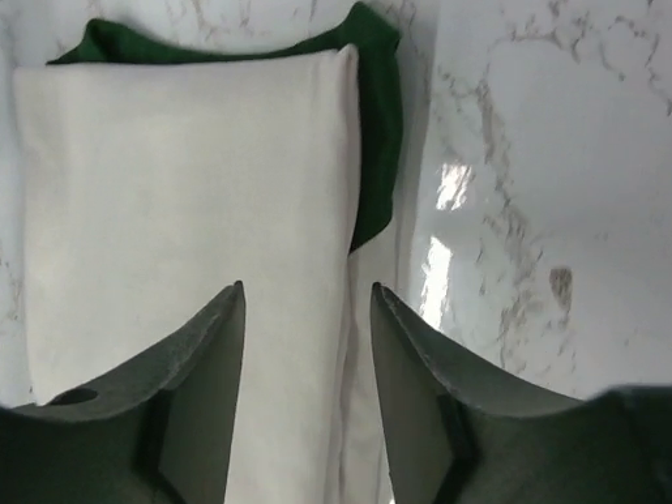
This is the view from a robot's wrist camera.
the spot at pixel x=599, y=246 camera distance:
16.3 cm
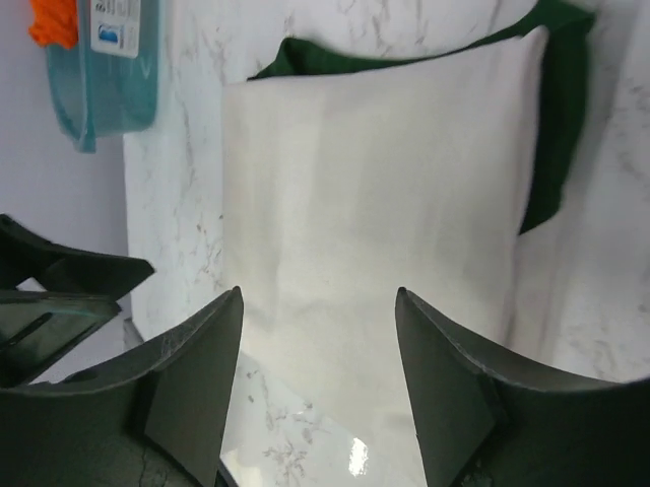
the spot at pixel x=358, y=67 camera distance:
22.4 cm
